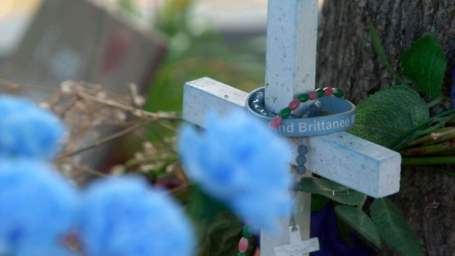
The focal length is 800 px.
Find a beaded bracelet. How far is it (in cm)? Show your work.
Pixel: (304, 100)
Edges: (270, 123), (340, 89)
Size in pixels = √((340 - 270)² + (123 - 89)²) = 78 px
Physical size ≈ 5.1 cm
Distance = focal length · physical size / size in pixels = 800 · 5.1 / 78 = 52.3 cm
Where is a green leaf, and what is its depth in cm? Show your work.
Pixel: (401, 101)
Edges: (370, 95), (429, 111)
Size in pixels = √((429 - 370)² + (111 - 95)²) = 61 px
Physical size ≈ 4.3 cm
Distance = focal length · physical size / size in pixels = 800 · 4.3 / 61 = 56.4 cm
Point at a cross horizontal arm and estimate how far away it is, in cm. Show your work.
Pixel: (323, 150)
Edges: (185, 90), (398, 183)
Size in pixels = √((398 - 185)² + (183 - 90)²) = 232 px
Physical size ≈ 15.0 cm
Distance = focal length · physical size / size in pixels = 800 · 15.0 / 232 = 51.7 cm
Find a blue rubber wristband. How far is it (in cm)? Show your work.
Pixel: (313, 123)
Edges: (249, 111), (354, 119)
Size in pixels = √((354 - 249)² + (119 - 111)²) = 105 px
Physical size ≈ 6.9 cm
Distance = focal length · physical size / size in pixels = 800 · 6.9 / 105 = 52.6 cm
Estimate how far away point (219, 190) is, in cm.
31.0
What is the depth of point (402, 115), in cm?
55.7
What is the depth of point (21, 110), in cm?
33.2
